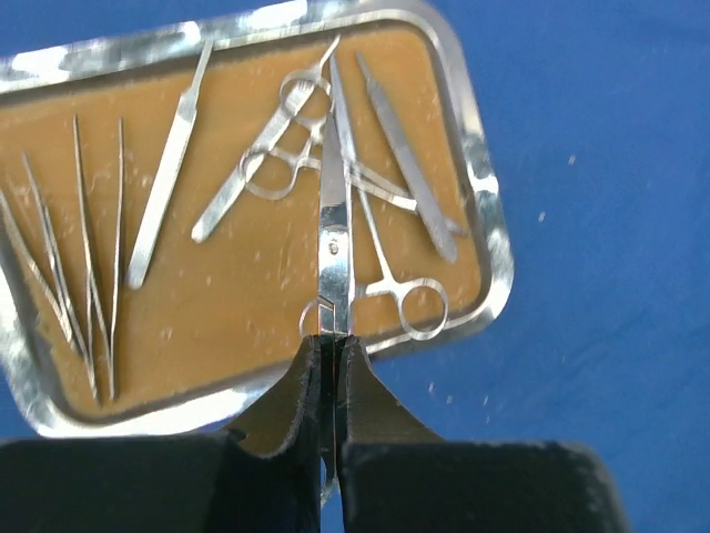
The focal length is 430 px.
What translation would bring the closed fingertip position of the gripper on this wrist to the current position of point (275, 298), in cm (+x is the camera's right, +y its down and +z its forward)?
(-3.8, -1.0, 8.1)

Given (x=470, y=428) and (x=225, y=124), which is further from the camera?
(x=470, y=428)

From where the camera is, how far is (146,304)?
0.718 ft

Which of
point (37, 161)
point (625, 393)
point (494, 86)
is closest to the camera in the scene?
point (37, 161)

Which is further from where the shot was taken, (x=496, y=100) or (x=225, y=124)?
(x=496, y=100)

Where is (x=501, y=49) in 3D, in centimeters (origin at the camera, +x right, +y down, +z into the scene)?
(7.8, -12.4, 24.1)

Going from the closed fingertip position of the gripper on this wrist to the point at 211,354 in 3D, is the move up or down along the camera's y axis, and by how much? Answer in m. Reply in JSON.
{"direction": "down", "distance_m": 0.020}

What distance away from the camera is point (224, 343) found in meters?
0.226

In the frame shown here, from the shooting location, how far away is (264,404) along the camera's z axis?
8.8cm

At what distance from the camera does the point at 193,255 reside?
221 mm

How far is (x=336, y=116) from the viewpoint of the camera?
226mm

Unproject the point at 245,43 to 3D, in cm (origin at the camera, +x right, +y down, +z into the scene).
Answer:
(-5.7, -11.1, 21.1)

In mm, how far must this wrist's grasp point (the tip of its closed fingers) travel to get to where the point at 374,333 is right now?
91

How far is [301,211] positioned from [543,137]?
0.146 m

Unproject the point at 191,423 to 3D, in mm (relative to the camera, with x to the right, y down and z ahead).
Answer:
(-88, 79, 221)

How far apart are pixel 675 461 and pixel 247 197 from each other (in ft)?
1.011

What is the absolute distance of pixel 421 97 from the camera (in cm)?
23.4

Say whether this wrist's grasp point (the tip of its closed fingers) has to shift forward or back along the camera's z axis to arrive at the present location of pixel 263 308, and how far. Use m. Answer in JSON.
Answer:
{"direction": "forward", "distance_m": 0.080}

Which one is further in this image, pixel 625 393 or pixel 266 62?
pixel 625 393

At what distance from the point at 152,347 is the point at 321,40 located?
0.180 m

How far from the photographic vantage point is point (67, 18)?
0.672 feet

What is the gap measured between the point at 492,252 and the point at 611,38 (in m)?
0.147

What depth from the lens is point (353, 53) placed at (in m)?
0.227

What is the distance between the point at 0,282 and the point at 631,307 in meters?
0.342

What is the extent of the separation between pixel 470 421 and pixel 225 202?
185 millimetres

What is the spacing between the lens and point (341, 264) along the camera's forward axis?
0.455 feet

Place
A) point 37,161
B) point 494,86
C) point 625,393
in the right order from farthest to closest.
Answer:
point 625,393 > point 494,86 > point 37,161
